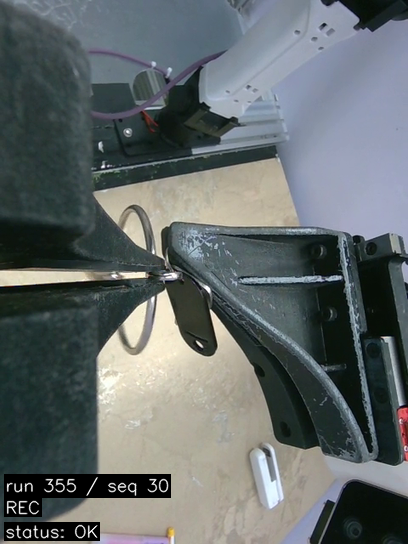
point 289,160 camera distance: 75.6 cm
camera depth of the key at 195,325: 15.6 cm
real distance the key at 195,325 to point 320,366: 5.8 cm
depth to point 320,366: 14.1 cm
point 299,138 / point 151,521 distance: 75.9 cm
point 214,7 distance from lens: 66.0 cm
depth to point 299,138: 71.6 cm
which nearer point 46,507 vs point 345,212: point 46,507
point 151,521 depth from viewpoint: 49.1 cm
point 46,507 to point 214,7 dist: 84.4 cm
